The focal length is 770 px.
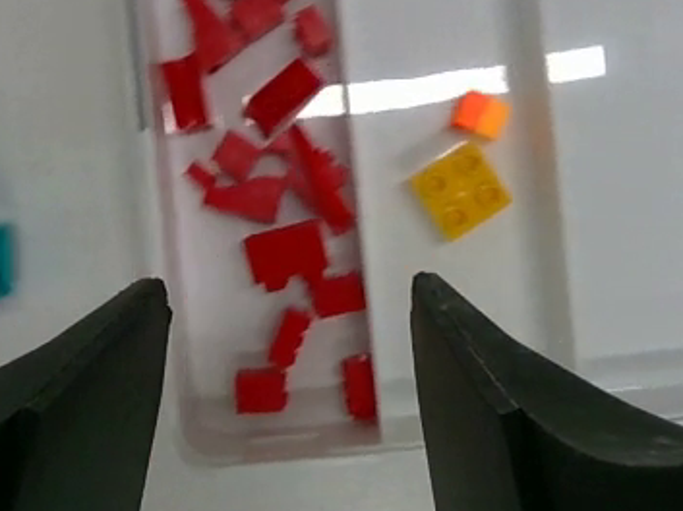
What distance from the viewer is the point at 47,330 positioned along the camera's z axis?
34.2 cm

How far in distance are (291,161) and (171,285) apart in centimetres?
7.3

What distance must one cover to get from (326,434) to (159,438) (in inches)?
3.15

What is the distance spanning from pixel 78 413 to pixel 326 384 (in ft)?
0.810

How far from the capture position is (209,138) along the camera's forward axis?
327 millimetres

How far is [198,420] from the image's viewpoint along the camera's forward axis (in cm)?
34.7

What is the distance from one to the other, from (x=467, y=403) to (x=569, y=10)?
27.9 centimetres

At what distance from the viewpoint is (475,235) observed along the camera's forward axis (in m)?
0.336

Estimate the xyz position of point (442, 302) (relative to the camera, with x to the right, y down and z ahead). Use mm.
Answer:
(16, 8, 127)

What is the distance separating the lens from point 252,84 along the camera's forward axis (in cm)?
32.5

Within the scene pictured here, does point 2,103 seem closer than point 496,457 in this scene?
No

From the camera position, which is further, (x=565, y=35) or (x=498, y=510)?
(x=565, y=35)

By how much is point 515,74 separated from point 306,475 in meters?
0.200

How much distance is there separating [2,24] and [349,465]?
25.1 cm

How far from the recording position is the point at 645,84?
0.335 metres

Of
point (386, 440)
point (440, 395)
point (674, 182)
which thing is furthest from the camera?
point (674, 182)

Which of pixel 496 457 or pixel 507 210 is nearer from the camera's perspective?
pixel 496 457

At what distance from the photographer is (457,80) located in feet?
1.085

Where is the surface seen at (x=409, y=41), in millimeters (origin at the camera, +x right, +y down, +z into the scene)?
(29, -93, 329)

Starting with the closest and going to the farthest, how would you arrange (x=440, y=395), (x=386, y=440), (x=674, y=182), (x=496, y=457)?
(x=496, y=457) → (x=440, y=395) → (x=386, y=440) → (x=674, y=182)

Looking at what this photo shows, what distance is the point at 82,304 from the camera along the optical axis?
34.1cm

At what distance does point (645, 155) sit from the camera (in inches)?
13.30

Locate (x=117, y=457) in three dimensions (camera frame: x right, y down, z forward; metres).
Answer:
(-0.033, 0.029, 0.112)
